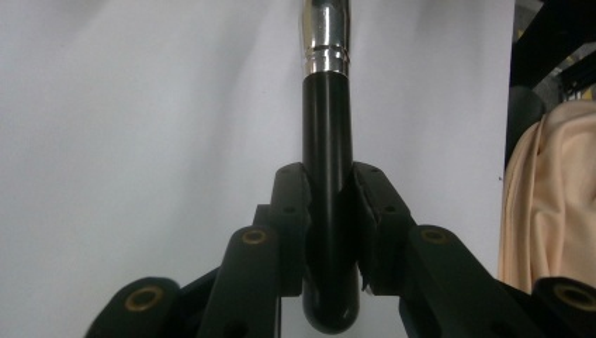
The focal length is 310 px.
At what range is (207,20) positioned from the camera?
0.630 feet

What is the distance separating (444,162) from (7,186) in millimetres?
230

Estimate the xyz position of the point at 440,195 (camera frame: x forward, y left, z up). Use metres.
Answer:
(0.181, -0.084, -0.015)

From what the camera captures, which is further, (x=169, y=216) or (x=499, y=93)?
(x=499, y=93)

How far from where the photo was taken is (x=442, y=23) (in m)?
0.234

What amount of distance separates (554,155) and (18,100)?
1.170 feet

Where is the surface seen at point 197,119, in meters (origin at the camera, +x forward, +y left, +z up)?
(0.168, 0.056, 0.028)

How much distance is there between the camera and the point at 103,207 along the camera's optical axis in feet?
0.470

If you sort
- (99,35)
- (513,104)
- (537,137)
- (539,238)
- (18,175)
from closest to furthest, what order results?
(18,175)
(99,35)
(539,238)
(537,137)
(513,104)

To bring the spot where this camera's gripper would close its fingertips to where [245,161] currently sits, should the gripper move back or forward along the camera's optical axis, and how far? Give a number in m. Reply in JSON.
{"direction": "forward", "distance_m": 0.051}

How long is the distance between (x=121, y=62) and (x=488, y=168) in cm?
23.0

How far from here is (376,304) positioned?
15.1 cm

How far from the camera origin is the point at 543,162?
9.55 inches

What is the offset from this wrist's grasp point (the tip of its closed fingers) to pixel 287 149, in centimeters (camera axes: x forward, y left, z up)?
(5.8, 1.6, 1.8)

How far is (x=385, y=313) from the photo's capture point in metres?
0.151

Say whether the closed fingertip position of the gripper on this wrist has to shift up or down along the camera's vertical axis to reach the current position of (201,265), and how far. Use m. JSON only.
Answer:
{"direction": "down", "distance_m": 0.038}

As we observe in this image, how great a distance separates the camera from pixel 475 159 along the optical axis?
0.638 feet

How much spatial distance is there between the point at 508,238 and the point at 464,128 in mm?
99

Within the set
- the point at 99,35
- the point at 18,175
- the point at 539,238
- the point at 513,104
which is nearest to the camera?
the point at 18,175

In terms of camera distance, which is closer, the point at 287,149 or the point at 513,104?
the point at 287,149

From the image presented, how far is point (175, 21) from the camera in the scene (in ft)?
0.613

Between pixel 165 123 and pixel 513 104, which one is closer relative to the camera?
pixel 165 123

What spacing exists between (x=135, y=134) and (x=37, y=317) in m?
0.089

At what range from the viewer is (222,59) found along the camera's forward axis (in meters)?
0.184

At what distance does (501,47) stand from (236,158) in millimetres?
225

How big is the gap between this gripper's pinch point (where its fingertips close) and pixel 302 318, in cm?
6.6

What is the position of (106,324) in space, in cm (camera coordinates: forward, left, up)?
(5.1, 3.2, -2.6)
